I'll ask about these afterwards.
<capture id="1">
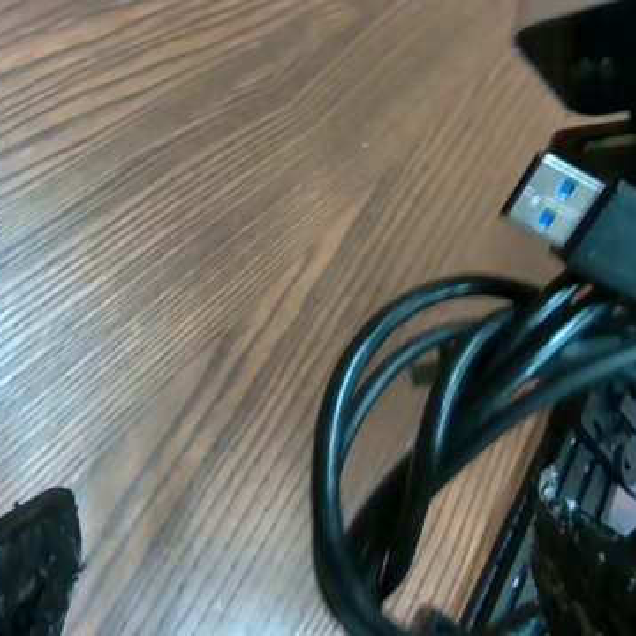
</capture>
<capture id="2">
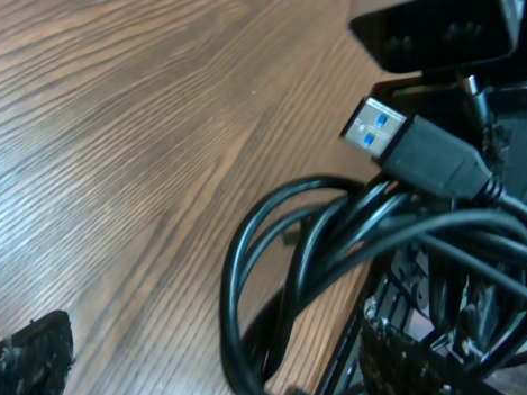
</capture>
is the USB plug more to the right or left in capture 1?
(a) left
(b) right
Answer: b
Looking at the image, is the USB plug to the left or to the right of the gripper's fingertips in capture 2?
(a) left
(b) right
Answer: b
